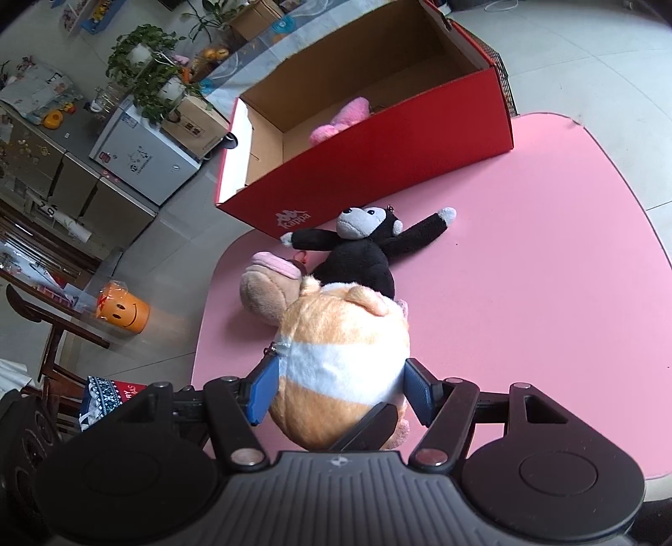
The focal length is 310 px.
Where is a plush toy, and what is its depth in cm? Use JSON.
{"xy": [341, 340], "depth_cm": 12.5}
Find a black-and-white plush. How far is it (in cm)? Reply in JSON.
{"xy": [367, 237], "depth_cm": 27.9}
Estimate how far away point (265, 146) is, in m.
0.44
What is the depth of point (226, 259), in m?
0.51
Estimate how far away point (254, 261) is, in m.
0.32
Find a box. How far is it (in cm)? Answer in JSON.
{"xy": [435, 90], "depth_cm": 20.7}
